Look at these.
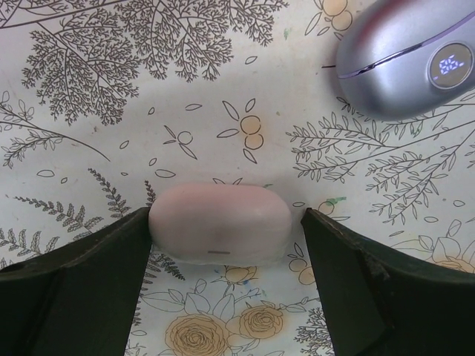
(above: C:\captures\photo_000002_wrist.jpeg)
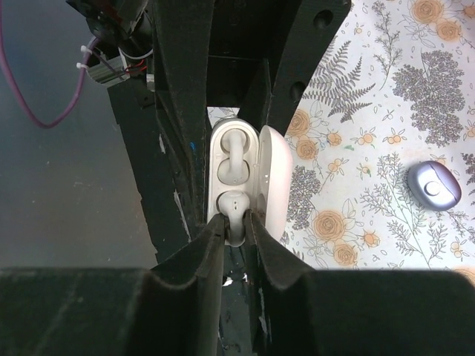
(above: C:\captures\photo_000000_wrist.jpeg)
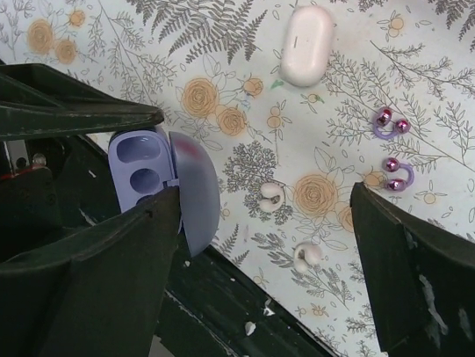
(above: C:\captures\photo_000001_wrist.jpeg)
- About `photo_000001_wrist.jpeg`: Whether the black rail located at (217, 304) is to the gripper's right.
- no
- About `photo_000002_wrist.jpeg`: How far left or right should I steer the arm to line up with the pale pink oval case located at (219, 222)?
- left 0.4 cm
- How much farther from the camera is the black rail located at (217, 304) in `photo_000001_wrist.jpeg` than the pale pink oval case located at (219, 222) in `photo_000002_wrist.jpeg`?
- 22.9 cm
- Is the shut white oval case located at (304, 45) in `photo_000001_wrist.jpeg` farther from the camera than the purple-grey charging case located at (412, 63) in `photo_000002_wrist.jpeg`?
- yes
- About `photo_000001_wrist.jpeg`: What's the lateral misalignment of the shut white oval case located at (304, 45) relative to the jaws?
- right 3.0 cm
